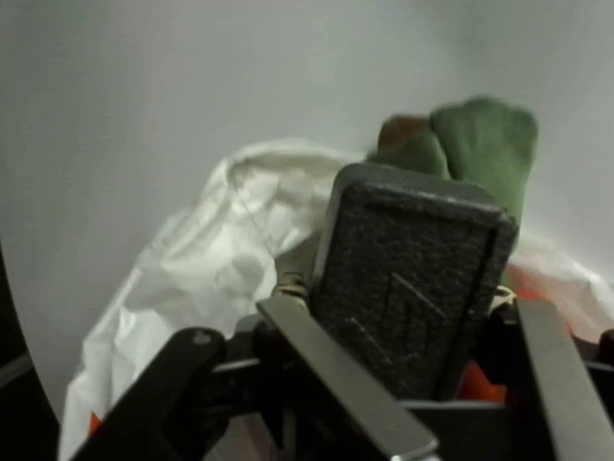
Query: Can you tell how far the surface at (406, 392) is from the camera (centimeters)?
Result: 14.2 centimeters
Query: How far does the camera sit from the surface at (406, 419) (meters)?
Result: 0.078 meters
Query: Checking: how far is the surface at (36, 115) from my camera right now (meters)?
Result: 0.376 meters
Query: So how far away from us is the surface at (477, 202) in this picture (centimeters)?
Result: 12.5 centimeters
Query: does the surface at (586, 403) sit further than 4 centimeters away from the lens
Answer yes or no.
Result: yes
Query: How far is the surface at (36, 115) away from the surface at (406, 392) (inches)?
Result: 14.6 inches
